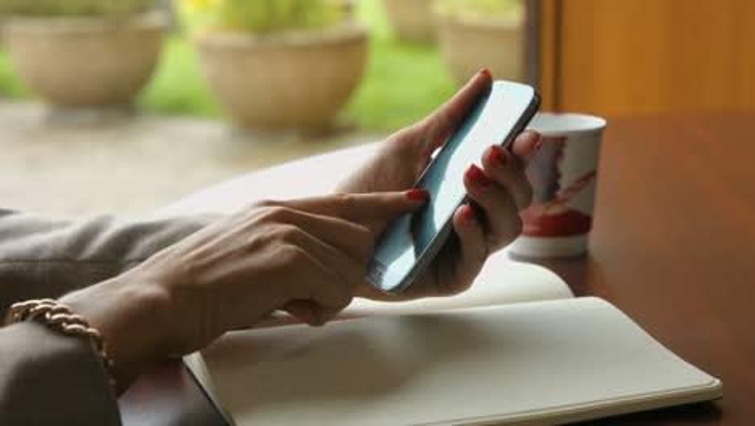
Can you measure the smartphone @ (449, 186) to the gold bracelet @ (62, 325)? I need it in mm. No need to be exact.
275 mm
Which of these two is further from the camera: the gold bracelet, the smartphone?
the smartphone
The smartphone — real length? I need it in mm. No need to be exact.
152 mm
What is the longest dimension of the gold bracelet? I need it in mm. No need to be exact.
59 mm
